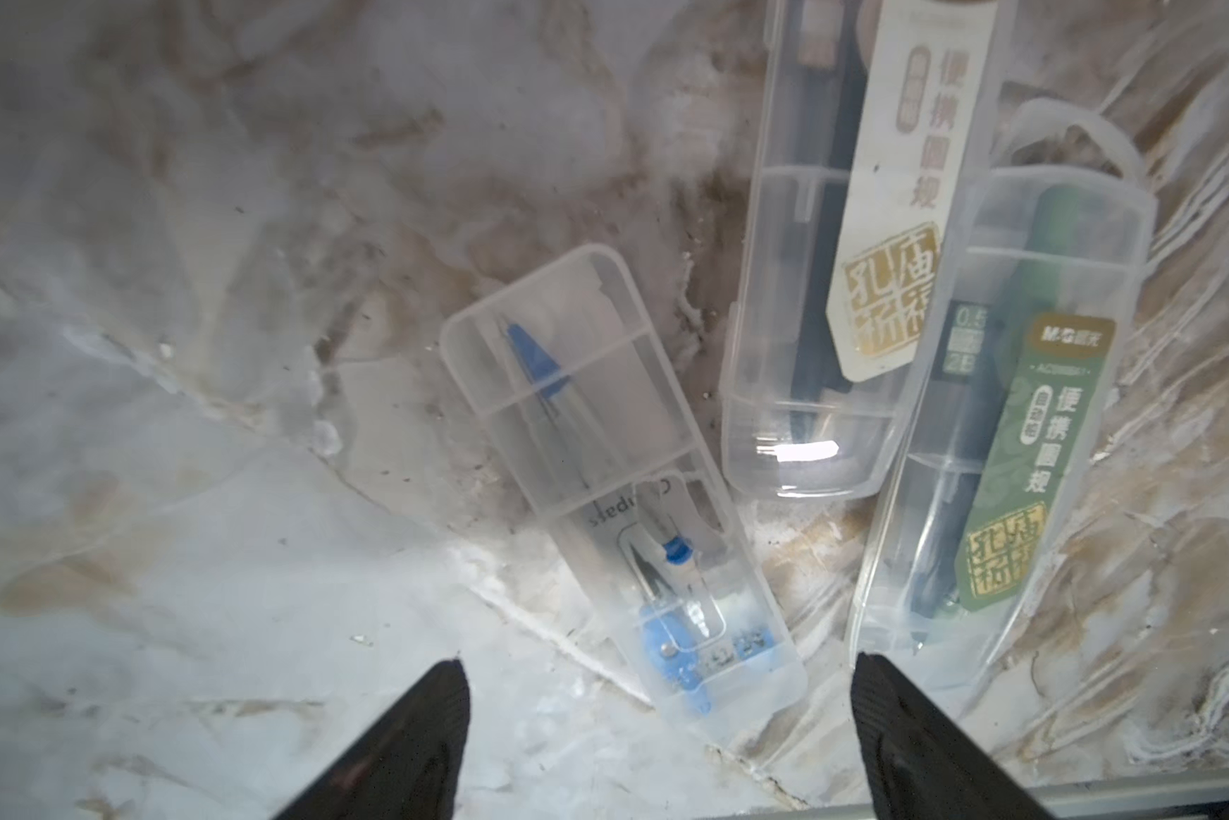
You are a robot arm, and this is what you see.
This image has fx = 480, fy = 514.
| the blue compass case near (612, 479) - width | 5 centimetres. |
| true length of the blue compass case near (612, 479) | 15 centimetres. |
